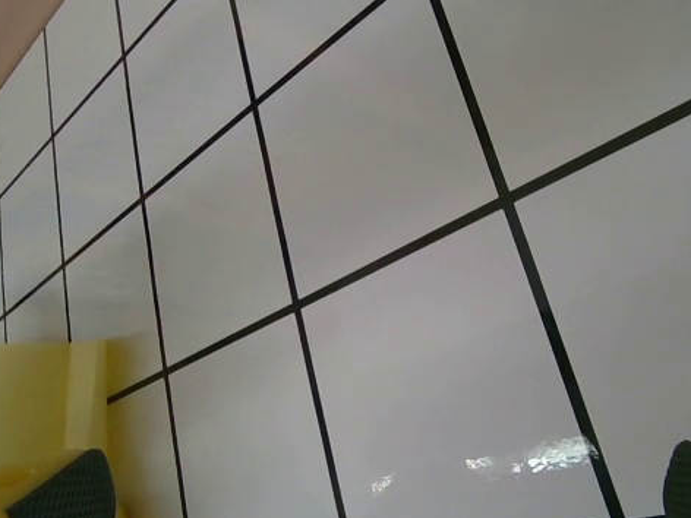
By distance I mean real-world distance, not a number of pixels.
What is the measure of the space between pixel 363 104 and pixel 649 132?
0.358 feet

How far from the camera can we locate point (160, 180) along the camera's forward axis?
1.054 feet

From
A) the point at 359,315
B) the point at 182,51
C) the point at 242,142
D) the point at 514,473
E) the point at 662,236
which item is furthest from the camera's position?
the point at 182,51

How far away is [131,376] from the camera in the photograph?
0.320 m

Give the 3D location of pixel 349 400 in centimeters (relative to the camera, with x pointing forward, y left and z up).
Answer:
(21.8, -0.2, -5.3)

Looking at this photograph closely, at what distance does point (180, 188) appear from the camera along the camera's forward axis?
30.8 centimetres

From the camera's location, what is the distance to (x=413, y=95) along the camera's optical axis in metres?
0.213

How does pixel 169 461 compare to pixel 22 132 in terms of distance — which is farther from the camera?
pixel 22 132

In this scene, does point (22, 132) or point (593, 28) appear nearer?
point (593, 28)

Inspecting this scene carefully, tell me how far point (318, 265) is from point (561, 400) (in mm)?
109

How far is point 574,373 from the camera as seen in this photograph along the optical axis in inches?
6.43

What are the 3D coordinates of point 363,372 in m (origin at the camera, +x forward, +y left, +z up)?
(0.215, -0.007, -0.042)

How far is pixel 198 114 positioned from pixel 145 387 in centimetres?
14.5

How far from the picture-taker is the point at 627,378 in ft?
0.505

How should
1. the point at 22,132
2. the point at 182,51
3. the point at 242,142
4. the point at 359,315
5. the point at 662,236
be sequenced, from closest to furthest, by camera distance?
the point at 662,236 < the point at 359,315 < the point at 242,142 < the point at 182,51 < the point at 22,132

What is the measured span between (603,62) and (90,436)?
0.310 m

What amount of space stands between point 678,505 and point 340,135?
0.181m

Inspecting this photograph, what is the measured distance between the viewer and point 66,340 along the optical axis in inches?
14.79

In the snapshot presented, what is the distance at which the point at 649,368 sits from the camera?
0.150m

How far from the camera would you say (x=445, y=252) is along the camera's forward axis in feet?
0.645

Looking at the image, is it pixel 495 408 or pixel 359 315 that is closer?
pixel 495 408

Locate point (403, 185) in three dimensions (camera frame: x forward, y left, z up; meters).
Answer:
(0.212, -0.021, 0.027)

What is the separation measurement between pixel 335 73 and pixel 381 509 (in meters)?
0.171
